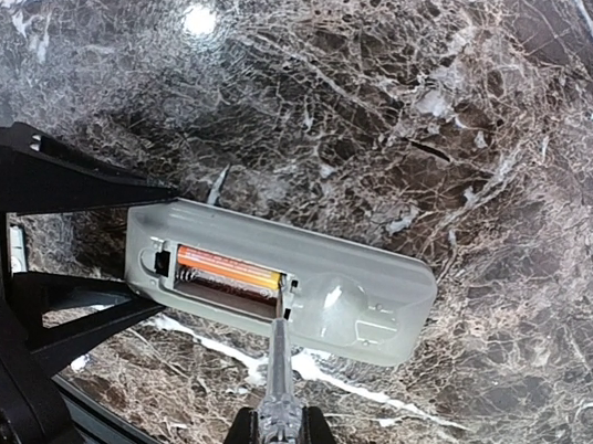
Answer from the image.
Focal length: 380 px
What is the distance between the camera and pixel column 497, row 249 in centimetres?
15 cm
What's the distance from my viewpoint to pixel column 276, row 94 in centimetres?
15 cm
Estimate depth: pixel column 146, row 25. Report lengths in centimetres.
15 cm
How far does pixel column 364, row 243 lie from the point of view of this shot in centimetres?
16 cm
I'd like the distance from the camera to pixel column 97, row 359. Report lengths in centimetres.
20 cm
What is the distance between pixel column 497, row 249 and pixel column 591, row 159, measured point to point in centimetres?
6 cm
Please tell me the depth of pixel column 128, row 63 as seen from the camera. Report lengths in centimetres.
15 cm
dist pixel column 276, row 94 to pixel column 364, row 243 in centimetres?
7 cm
